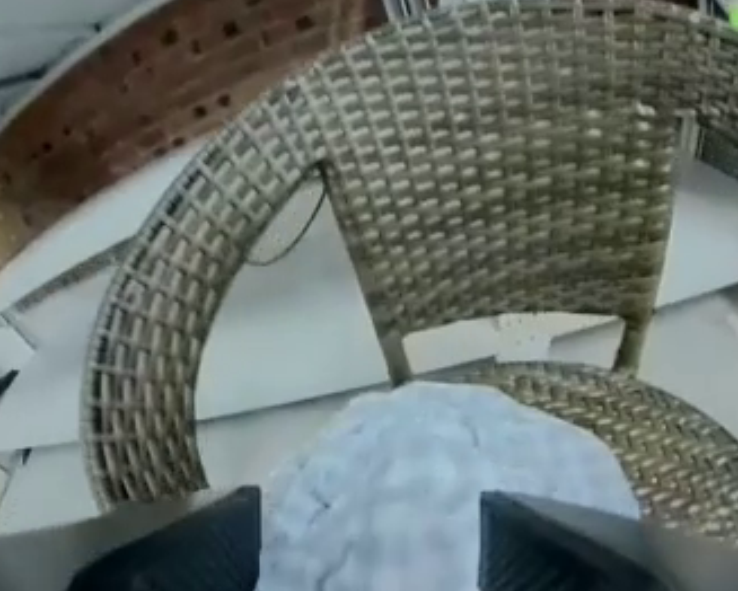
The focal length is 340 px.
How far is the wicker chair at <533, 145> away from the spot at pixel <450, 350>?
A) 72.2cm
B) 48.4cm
B)
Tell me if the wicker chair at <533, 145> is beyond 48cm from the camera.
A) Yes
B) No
B)
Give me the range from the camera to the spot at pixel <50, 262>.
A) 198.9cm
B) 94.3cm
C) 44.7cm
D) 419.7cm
C)
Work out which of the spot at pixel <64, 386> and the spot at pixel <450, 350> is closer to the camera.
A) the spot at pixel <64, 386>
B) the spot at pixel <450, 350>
B)
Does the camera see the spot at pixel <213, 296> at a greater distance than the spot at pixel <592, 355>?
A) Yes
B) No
B)
